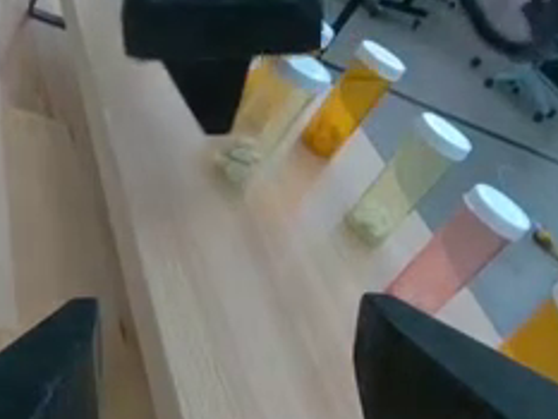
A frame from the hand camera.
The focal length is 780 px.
- Checking: how far is the spot at (x=441, y=156) from my camera right now in cm? Just the number.
= 36
- Checking: how far is the spot at (x=173, y=374) from my camera right now in cm? Just the number.
= 23
- Checking: how far is the spot at (x=264, y=262) from my camera right now in cm? Just the number.
= 31
- Checking: how far is the spot at (x=298, y=111) from my camera right now in cm? Just the number.
= 41
- Checking: how far is the spot at (x=89, y=17) from my camera right now in cm? Just the number.
= 40
- Checking: how far is the spot at (x=293, y=374) from my camera right now in cm? Just the number.
= 27
- I'm wondering how far the spot at (x=293, y=10) is from the spot at (x=298, y=111). Give it in cm. Just the number.
= 20
